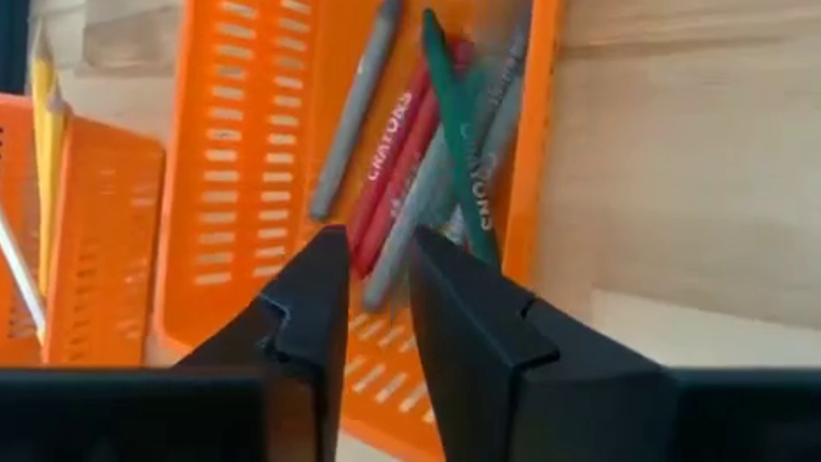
Tell me the along-axis distance from the gripper's tips to the orange bin near (98, 298).
Answer: 11.1 cm
Need to align with the orange bin near (98, 298): what's my horizontal and vertical correction?
Answer: left 11.1 cm, down 9.1 cm
